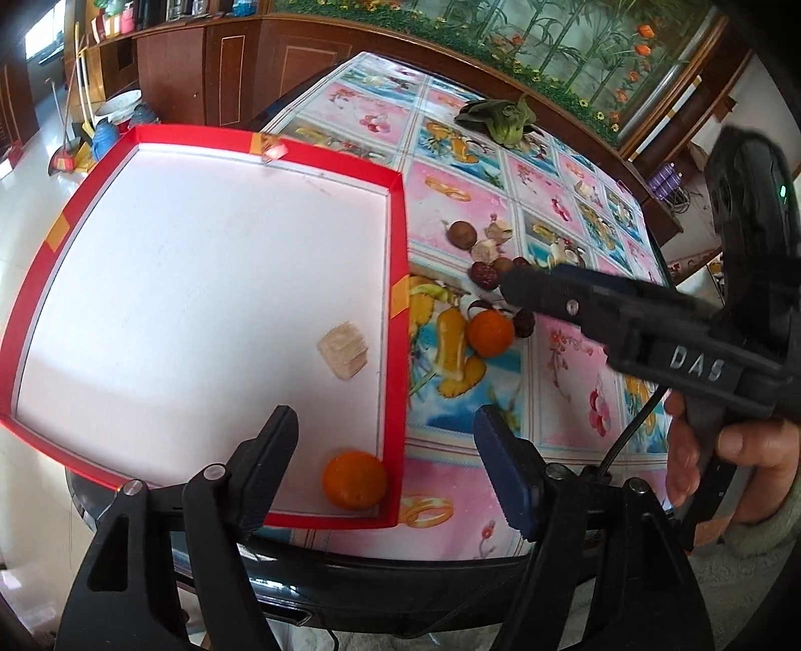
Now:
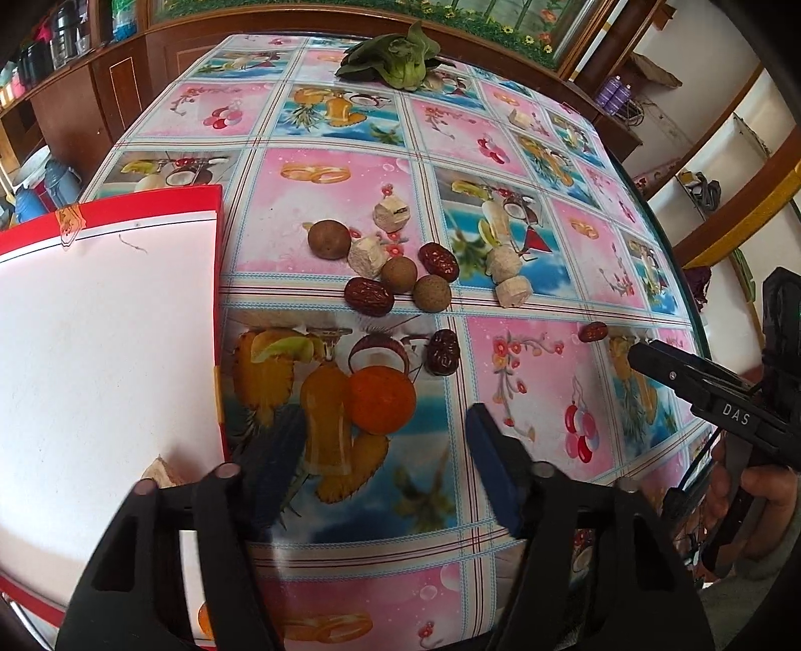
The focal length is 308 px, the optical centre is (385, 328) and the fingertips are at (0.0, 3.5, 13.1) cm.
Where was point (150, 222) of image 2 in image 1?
[333, 176]
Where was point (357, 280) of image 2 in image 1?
[481, 263]
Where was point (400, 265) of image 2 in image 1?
[506, 263]
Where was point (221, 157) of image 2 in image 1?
[378, 154]
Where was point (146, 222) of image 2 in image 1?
[330, 175]
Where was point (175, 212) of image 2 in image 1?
[356, 177]
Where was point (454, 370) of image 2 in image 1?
[528, 336]
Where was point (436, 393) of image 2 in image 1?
[515, 348]
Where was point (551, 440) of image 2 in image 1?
[580, 408]
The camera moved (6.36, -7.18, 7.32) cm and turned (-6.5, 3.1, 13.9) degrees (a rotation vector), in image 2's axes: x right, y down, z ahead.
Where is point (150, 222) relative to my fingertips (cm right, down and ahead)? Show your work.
In image 1: (333, 176)
Lens distortion: too large to triangulate
Estimated depth ≈ 15.0 cm
Right of the camera ≈ -15.4 cm
Down from the camera ≈ -7.0 cm
Offset = (right, down, depth) − fingertips = (-15.4, -7.0, 15.0) − (0.0, 3.5, 13.1) = (-15.4, -10.5, 1.9) cm
Between the fingers? no
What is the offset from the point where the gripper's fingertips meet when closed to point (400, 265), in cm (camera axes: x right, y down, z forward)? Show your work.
In image 1: (506, 263)
Lens distortion: too large to triangulate
Estimated depth ≈ 17.2 cm
Right of the camera = (x − centre x) × depth / focal length = (400 − 385) × 17.2 / 308 = 0.8 cm
Down from the camera = (y − centre y) × depth / focal length = (265 − 328) × 17.2 / 308 = -3.5 cm
Offset = (right, down, depth) − fingertips = (0.8, -3.5, 17.2) − (0.0, 3.5, 13.1) = (0.8, -7.0, 4.1) cm
Between the fingers? no
